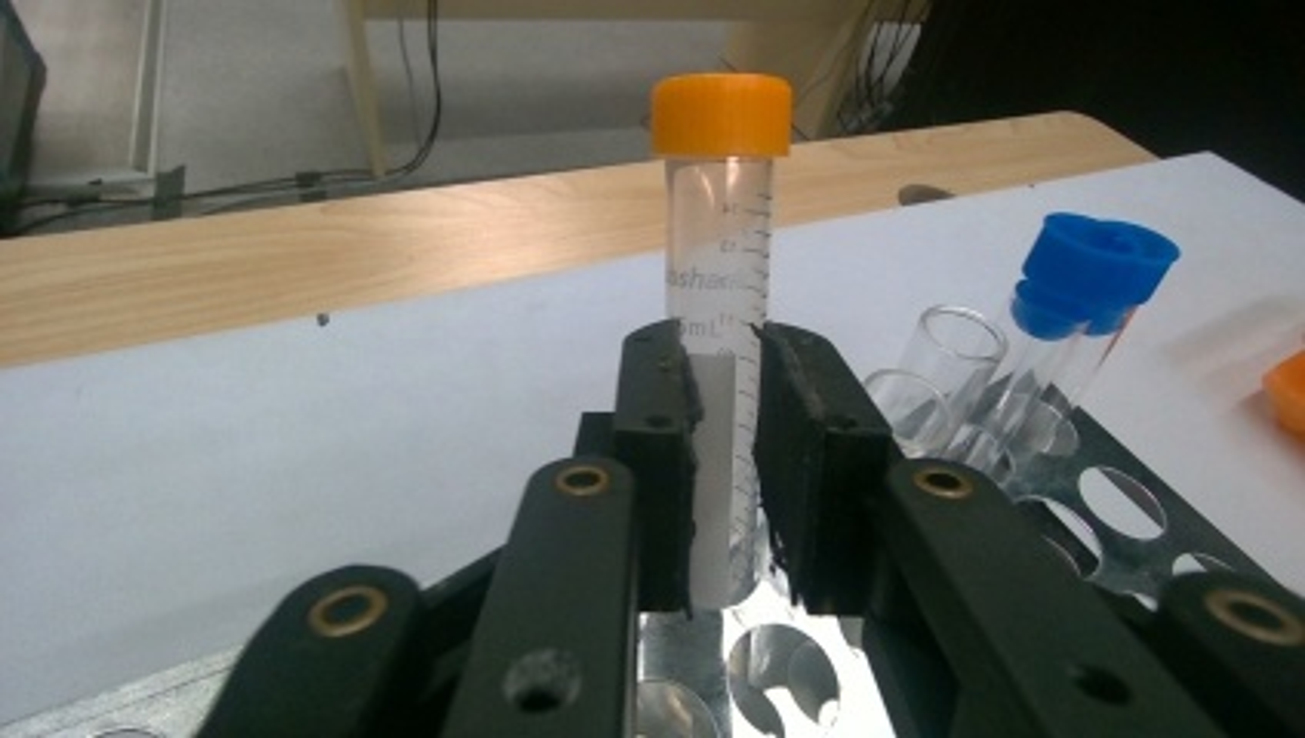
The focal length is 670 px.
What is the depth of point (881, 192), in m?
0.412
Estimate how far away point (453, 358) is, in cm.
24.3
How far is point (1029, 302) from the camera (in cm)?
12.7
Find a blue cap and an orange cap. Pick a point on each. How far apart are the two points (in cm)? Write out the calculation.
Blue cap: at (1100, 262), depth ≈ 11.7 cm
Orange cap: at (721, 115), depth ≈ 8.5 cm
Difference in the image plane ≈ 7.1 cm
Depth difference = 11.7 - 8.5 = 3.2 cm
Straight-line distance = √(difference in the image plane² + depth difference²) = √(7.1² + 3.2²) = 7.8 cm
